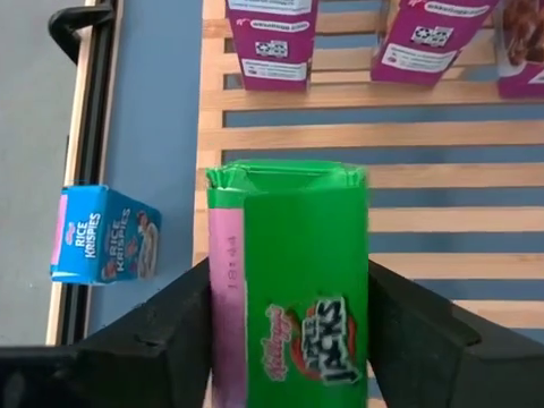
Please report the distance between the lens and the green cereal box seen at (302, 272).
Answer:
Approx. 7.9 centimetres.
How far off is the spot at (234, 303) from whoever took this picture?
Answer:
Approx. 8.1 centimetres.
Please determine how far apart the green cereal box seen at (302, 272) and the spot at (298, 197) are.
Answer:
Approx. 1.6 centimetres.
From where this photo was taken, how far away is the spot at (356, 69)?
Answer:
Approx. 24.2 centimetres.
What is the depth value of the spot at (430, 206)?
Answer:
Approx. 23.6 centimetres.
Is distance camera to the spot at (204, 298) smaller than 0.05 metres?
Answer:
No.
